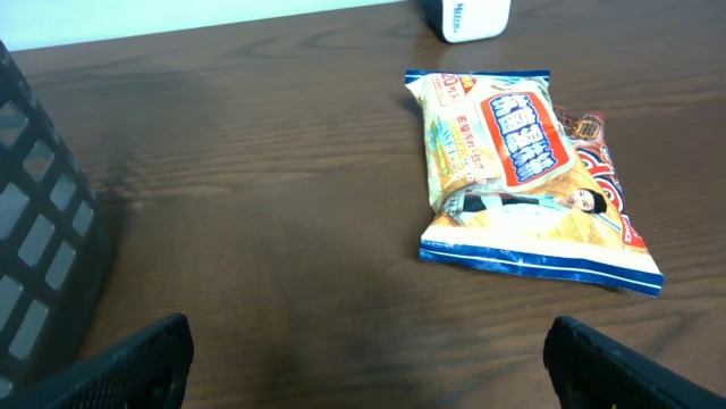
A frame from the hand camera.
Give the lateral move that would center the gripper on the yellow snack bag located at column 530, row 222. Report lengths in centimeters. Reply in plain English.
Best guess: 9.4 cm right.
